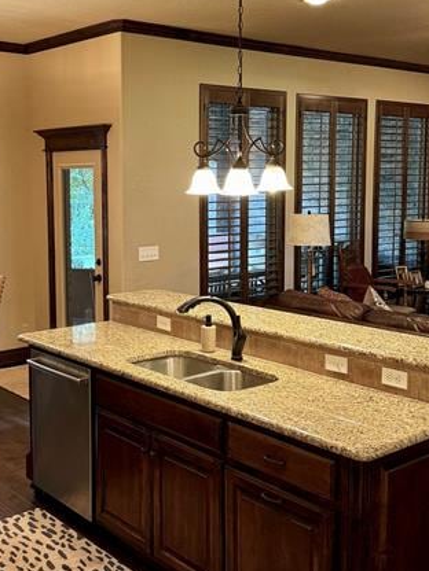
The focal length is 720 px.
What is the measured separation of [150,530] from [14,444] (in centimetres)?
208

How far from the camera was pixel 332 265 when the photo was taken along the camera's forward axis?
7946 millimetres

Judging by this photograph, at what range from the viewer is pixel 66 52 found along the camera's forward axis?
633 centimetres

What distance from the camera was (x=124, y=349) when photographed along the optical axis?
12.6 ft

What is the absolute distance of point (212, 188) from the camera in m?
3.45

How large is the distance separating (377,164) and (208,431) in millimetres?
5992

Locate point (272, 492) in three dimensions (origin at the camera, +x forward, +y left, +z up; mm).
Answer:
(2753, -212, -766)

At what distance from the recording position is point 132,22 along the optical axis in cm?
579

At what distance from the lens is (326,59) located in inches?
298

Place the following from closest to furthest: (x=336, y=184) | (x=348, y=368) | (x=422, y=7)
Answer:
(x=348, y=368) → (x=422, y=7) → (x=336, y=184)

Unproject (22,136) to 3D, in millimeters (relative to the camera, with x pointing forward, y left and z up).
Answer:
(6861, 1872, 1457)

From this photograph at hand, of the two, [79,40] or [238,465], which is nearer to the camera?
[238,465]

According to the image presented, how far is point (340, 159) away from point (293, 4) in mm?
2746

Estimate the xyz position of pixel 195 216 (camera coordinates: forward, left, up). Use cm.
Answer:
(648, 17, 63)

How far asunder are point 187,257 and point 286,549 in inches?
156

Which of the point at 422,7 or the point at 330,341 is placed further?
the point at 422,7

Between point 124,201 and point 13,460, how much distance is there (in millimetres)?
2278

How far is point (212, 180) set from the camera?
3449mm

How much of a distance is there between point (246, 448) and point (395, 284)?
18.2 ft

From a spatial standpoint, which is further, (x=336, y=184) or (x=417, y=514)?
(x=336, y=184)

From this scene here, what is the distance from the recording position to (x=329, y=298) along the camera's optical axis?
5589 millimetres

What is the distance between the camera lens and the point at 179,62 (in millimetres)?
6219

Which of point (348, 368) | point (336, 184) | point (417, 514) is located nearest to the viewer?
point (417, 514)
